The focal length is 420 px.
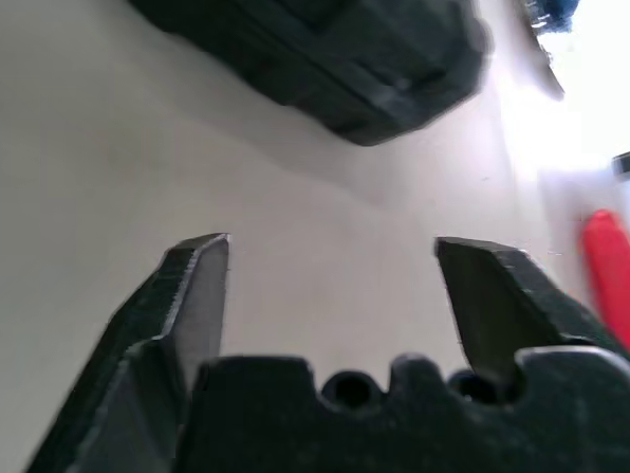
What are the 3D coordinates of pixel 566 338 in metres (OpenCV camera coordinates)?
(0.037, 0.015, 0.062)

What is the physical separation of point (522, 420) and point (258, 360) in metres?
0.04

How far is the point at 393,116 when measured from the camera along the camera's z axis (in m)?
0.19

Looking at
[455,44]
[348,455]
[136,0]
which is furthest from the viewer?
[455,44]

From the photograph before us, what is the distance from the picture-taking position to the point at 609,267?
379 mm

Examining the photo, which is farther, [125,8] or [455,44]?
[455,44]

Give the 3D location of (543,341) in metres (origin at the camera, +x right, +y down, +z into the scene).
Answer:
(0.035, 0.016, 0.064)

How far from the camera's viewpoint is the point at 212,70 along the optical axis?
16.4 centimetres

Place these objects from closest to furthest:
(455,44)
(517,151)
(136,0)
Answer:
(136,0) < (455,44) < (517,151)

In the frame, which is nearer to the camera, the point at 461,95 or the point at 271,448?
the point at 271,448

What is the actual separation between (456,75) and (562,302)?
0.492 ft

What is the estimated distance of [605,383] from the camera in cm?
5.7

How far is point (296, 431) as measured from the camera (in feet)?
0.17

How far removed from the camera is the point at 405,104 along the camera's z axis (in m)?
0.19

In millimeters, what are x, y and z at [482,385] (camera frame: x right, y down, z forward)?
(25, 22, 62)

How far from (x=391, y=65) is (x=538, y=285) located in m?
0.13

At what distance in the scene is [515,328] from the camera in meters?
0.07

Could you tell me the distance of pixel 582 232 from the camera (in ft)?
1.40

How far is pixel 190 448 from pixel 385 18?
0.517 feet

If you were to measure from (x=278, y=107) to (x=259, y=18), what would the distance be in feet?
0.14

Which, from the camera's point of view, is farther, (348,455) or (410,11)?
(410,11)

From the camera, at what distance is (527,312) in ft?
0.22

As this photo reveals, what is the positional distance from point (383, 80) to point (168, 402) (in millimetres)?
159
